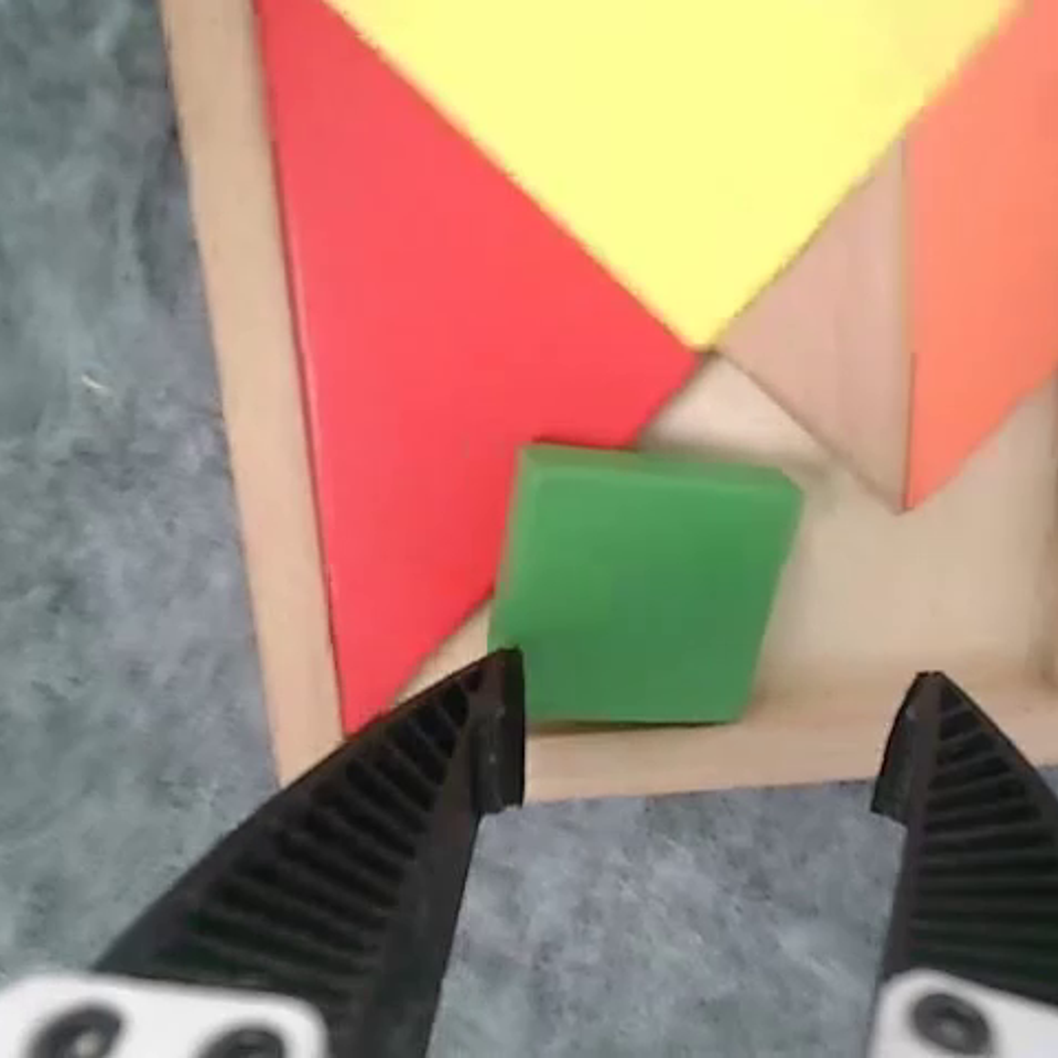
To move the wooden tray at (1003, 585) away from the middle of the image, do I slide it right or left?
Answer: Right.
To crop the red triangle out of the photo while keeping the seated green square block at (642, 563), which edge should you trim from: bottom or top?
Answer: Top.
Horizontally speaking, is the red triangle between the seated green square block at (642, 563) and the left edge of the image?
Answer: Yes.
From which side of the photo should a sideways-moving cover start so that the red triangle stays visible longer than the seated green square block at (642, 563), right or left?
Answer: Right.
